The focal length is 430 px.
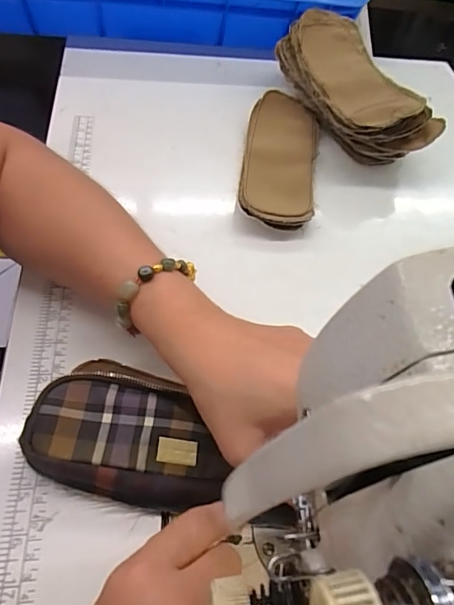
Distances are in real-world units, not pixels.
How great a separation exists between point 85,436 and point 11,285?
0.568m

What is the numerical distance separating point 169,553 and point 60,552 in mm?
97

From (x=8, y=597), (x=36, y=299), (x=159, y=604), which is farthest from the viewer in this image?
(x=36, y=299)

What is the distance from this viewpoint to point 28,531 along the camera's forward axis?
25.5 cm

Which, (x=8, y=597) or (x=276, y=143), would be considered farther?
(x=276, y=143)

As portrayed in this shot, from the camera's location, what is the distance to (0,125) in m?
0.322

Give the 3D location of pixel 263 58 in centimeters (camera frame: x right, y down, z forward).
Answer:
(4.9, -32.4, 57.9)

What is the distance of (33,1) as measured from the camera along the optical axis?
51.3cm

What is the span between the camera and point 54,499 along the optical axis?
0.266m

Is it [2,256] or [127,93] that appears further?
[2,256]

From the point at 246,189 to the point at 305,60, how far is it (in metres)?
0.188

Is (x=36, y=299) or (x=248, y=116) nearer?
(x=36, y=299)

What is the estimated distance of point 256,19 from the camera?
55.9cm

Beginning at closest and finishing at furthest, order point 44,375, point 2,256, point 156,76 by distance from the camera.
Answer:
point 44,375
point 156,76
point 2,256

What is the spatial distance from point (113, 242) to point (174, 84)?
0.327 meters

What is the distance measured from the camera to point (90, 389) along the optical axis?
0.285 m

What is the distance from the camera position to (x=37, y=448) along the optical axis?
259mm

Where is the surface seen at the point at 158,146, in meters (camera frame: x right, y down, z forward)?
(-0.077, -0.174, 0.484)

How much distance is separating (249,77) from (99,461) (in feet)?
1.604

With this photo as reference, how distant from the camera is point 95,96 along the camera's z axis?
0.502 meters

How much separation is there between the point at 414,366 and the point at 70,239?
254 millimetres

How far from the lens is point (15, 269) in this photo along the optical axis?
762 mm

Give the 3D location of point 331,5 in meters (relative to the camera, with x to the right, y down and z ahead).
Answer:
(0.129, -0.365, 0.535)
